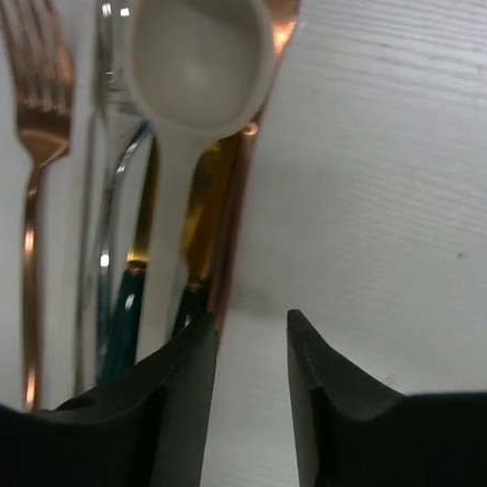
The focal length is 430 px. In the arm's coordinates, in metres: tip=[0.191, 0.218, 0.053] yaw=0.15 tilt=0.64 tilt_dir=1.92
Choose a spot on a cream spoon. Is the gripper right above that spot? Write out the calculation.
Cream spoon: at (200, 65)
Going straight down, the gripper lands at: (264, 292)
Error right in the image ≈ -0.016 m
Error up in the image ≈ 0.084 m
Image right, in the arm's axes = (cos(yaw), sin(yaw)) = (cos(0.15), sin(0.15)) = (0.989, 0.149)
Image up, in the arm's axes = (-sin(yaw), cos(yaw)) = (-0.149, 0.989)
Move = error right · image right + error up · image up = -0.016 · (0.989, 0.149) + 0.084 · (-0.149, 0.989) = (-0.028, 0.081) m
Target = tip + move = (0.191, 0.218) + (-0.028, 0.081) = (0.163, 0.299) m
Length of the move = √((-0.028)² + 0.081²) = 0.086 m
Lined up (within 0.02 m)? 0.086 ≥ 0.02, so no
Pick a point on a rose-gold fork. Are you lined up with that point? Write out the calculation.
Rose-gold fork: at (44, 141)
Going straight down, the gripper lands at: (264, 292)
Error right in the image ≈ -0.086 m
Error up in the image ≈ 0.062 m
Image right, in the arm's axes = (cos(yaw), sin(yaw)) = (cos(0.15), sin(0.15)) = (0.989, 0.149)
Image up, in the arm's axes = (-sin(yaw), cos(yaw)) = (-0.149, 0.989)
Move = error right · image right + error up · image up = -0.086 · (0.989, 0.149) + 0.062 · (-0.149, 0.989) = (-0.094, 0.049) m
Target = tip + move = (0.191, 0.218) + (-0.094, 0.049) = (0.097, 0.267) m
Length of the move = √((-0.094)² + 0.049²) = 0.106 m
Lined up (within 0.02 m)? 0.106 ≥ 0.02, so no
